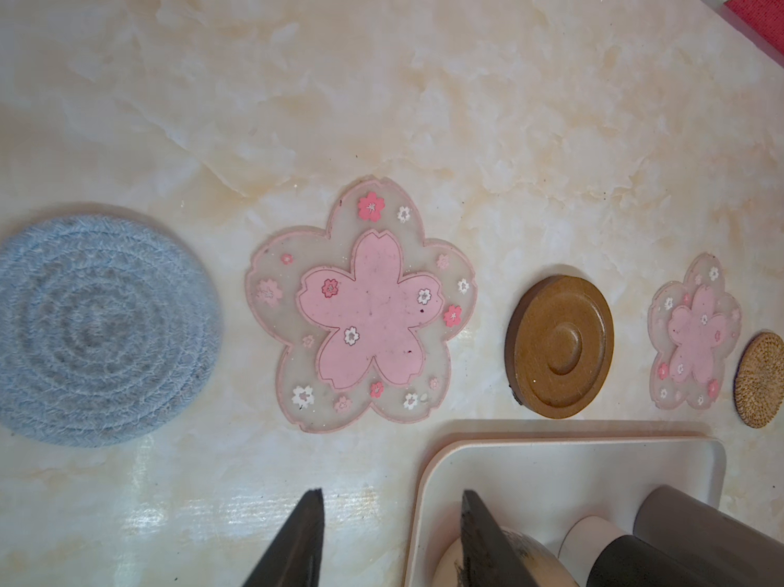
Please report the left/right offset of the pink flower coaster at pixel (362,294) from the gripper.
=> Maybe 1.7 centimeters left.
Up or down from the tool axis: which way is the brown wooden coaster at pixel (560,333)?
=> Shift down.
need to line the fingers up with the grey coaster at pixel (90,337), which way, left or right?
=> Left, I think.
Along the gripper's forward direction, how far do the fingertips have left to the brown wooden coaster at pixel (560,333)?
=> 18.4 centimeters in the pointing direction.
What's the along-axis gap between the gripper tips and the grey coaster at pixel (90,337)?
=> 8.7 centimeters.
